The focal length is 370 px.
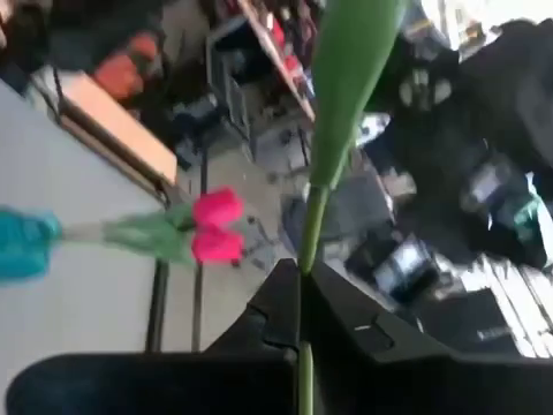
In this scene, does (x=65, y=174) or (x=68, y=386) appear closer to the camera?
(x=68, y=386)

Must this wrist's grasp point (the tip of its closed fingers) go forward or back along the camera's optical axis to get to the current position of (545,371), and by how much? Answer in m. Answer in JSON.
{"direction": "back", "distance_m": 0.073}

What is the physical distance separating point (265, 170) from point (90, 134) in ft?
11.323

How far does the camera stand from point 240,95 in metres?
2.612

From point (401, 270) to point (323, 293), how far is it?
0.171 metres

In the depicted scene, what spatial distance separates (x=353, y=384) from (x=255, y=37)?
3360 millimetres

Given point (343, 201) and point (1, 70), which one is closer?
point (1, 70)

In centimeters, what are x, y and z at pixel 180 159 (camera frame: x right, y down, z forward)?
(-65.9, -32.6, 253.4)

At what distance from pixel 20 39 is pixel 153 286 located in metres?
0.435

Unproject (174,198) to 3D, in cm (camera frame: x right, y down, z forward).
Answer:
(-22.4, -1.9, 81.4)

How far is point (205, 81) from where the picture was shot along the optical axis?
2183 millimetres

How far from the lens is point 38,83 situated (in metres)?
0.574

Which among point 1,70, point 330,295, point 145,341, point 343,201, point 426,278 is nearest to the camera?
point 330,295

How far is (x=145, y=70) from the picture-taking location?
1.805 metres

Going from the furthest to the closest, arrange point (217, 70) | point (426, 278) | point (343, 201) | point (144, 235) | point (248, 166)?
point (248, 166) → point (343, 201) → point (217, 70) → point (144, 235) → point (426, 278)

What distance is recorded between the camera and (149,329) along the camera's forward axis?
2.078 feet

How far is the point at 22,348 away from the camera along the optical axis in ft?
1.449

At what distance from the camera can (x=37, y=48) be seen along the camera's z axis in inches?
19.31

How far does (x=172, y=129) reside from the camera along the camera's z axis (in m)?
2.374

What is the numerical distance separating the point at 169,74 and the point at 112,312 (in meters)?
2.074

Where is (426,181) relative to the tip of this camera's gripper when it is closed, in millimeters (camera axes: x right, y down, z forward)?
(83, -35, 118)

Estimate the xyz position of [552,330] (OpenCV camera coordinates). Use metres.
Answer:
(2.306, 1.027, 3.143)

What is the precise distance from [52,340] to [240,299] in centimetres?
219.0

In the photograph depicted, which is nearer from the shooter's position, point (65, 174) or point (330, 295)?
point (330, 295)

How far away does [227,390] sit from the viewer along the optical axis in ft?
0.116

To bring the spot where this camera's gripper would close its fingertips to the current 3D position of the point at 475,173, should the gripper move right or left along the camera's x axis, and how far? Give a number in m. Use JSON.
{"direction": "right", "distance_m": 0.104}

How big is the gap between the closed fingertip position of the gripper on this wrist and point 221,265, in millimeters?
2522
